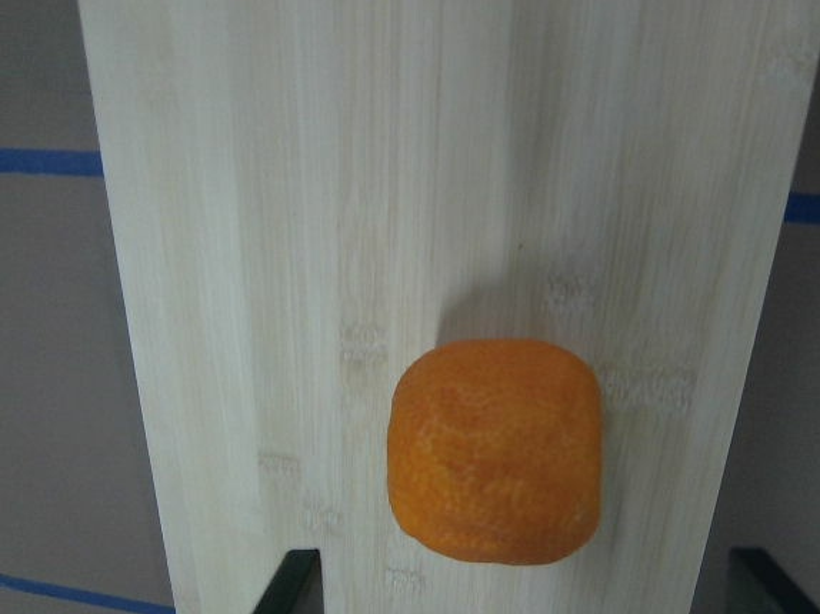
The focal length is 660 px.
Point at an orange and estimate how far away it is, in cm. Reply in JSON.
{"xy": [493, 433], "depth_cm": 18.8}
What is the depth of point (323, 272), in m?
0.237
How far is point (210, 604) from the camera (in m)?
0.318
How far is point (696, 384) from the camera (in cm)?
22.8
